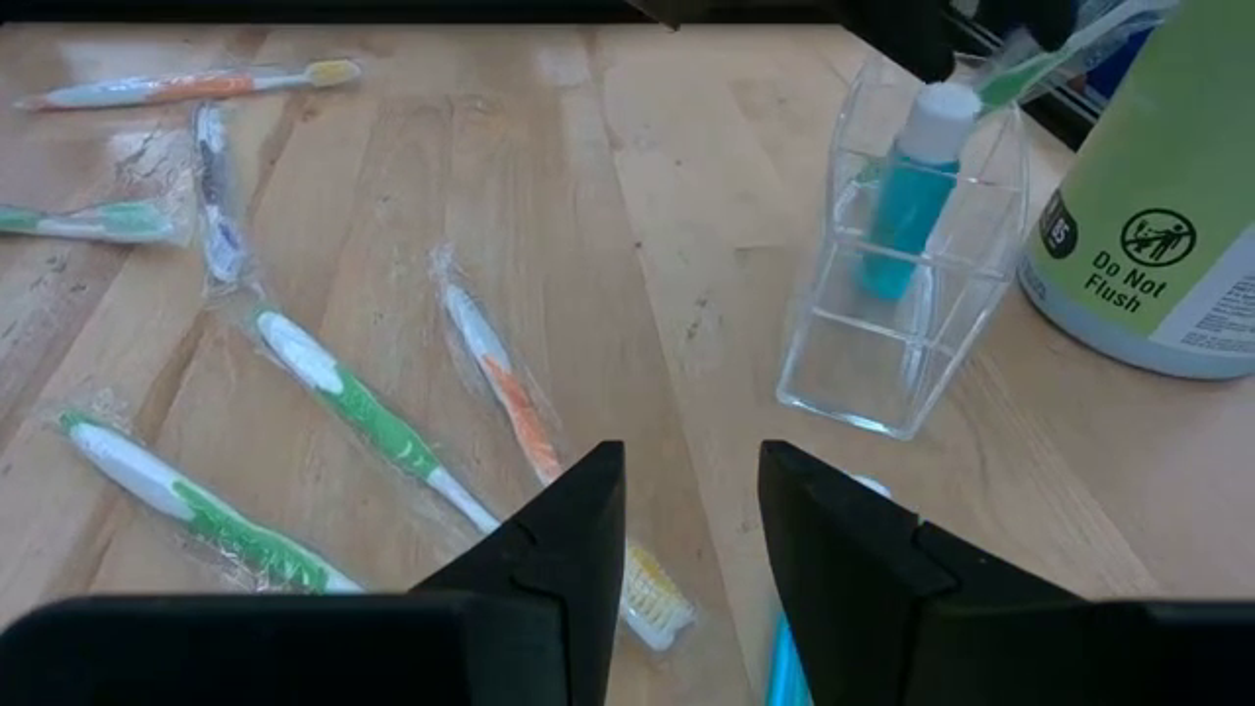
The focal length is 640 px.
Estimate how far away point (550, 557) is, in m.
0.065
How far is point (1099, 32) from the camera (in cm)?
20.1
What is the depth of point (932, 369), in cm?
26.3
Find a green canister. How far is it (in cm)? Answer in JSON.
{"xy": [1157, 187], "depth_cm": 23.3}
